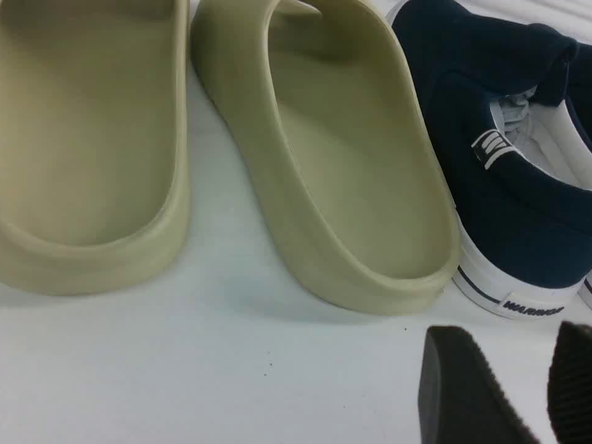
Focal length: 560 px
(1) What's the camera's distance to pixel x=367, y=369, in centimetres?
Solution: It's 23.0 cm away.
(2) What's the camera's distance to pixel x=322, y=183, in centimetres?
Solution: It's 27.3 cm away.
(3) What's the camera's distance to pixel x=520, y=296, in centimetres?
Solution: It's 26.4 cm away.
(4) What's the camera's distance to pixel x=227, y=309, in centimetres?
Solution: It's 23.0 cm away.
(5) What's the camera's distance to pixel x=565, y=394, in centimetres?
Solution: It's 10.9 cm away.
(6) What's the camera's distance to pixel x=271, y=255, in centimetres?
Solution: It's 25.4 cm away.
